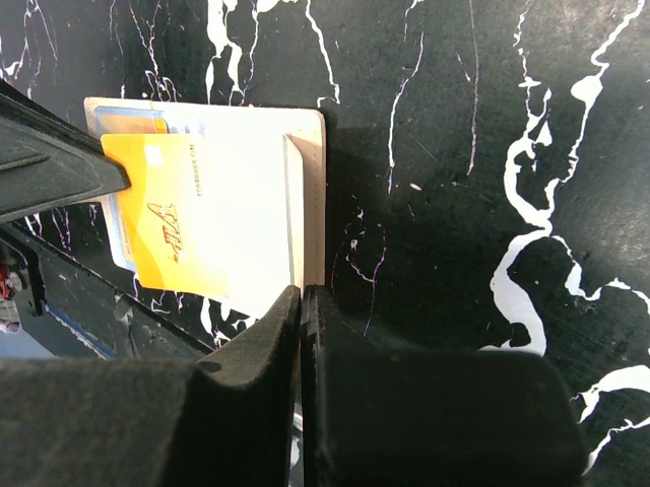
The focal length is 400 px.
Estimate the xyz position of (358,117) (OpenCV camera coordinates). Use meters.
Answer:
(0.012, -0.048, 0.148)

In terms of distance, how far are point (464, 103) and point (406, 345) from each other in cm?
9.7

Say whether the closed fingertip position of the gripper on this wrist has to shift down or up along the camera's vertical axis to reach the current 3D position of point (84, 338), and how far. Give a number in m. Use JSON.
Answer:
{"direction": "down", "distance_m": 0.060}

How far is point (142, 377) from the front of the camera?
0.106ft

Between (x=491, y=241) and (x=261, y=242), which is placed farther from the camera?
(x=261, y=242)

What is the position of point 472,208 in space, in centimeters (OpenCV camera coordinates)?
(5.0, -1.3, 13.6)

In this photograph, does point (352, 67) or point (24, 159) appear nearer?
point (352, 67)

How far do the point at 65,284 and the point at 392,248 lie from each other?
30.1cm

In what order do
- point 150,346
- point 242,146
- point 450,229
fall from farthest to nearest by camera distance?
point 150,346, point 242,146, point 450,229

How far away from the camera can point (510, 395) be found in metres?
0.032

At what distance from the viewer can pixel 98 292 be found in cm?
30.4

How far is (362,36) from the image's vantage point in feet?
0.450

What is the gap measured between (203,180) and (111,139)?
4.9 cm

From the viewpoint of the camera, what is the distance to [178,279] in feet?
0.710

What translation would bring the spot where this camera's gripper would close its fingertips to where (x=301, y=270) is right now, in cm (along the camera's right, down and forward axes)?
(-0.3, -0.7, 2.6)

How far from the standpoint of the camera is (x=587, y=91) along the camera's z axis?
11.0 cm

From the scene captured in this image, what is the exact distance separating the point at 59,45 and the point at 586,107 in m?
0.268

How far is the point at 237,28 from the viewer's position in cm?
16.3

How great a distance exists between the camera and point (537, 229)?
0.418 feet

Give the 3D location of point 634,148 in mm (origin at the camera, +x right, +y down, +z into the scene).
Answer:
(85, -27, 108)

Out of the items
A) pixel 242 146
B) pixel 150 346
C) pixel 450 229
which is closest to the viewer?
pixel 450 229

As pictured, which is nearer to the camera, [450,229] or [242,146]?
[450,229]

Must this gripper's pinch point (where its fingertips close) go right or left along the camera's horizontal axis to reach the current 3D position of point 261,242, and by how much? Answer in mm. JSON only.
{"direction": "left", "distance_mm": 22}

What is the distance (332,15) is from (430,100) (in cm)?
4.7

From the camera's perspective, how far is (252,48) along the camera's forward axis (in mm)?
162

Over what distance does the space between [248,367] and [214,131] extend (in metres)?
0.135

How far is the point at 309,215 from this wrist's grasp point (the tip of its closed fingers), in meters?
0.035
